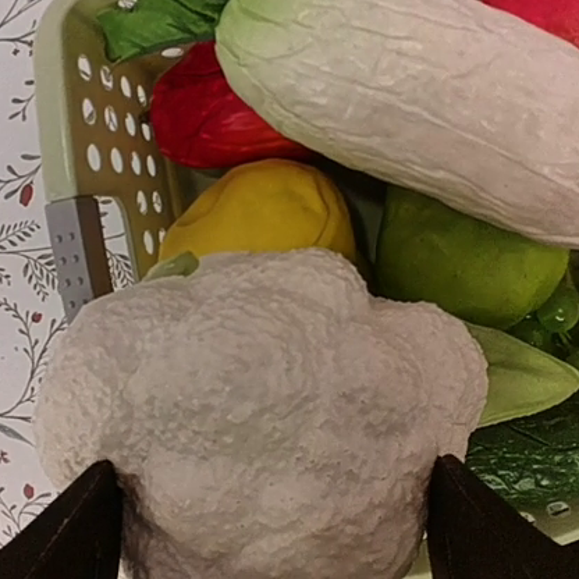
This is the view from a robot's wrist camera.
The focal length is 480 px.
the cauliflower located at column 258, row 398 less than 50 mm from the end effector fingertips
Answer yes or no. Yes
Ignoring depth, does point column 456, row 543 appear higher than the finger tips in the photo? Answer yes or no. No
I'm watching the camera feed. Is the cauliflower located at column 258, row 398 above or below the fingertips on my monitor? Above
